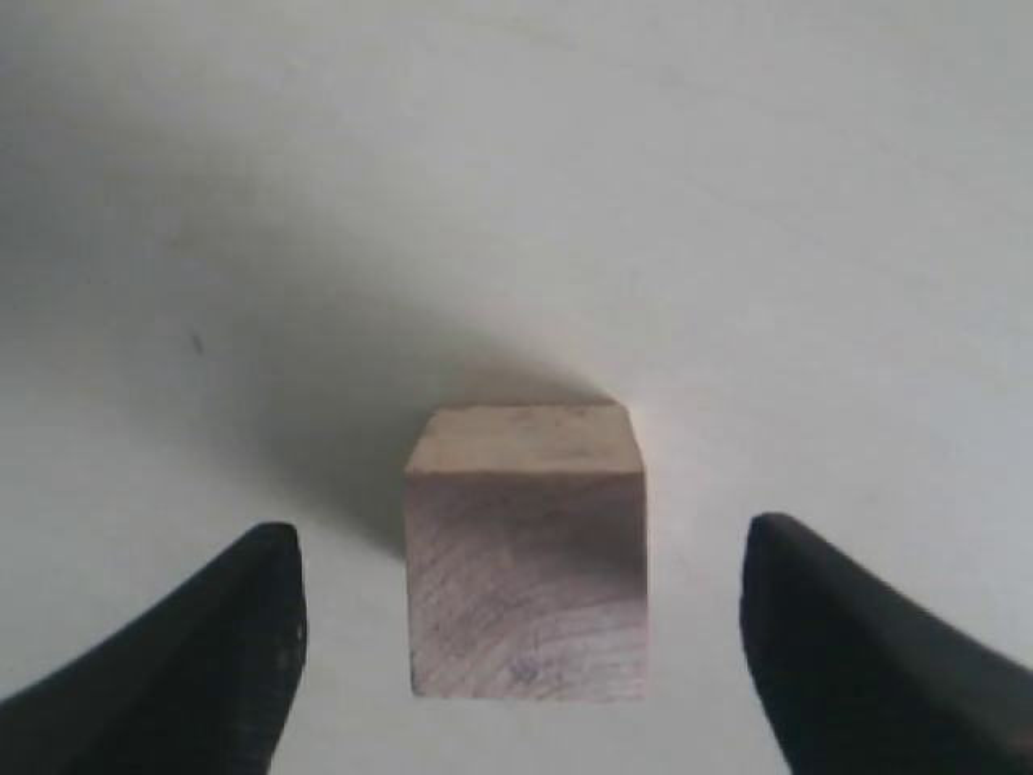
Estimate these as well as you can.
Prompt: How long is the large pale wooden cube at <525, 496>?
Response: 5.2 cm

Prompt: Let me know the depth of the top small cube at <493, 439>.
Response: 14.0 cm

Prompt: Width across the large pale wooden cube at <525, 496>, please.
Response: 3.7 cm

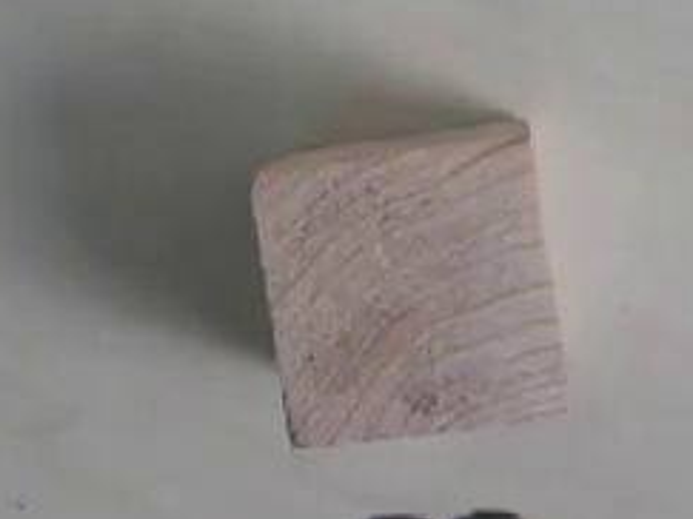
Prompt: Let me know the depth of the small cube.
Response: 18.7 cm

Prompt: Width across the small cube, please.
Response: 3.8 cm

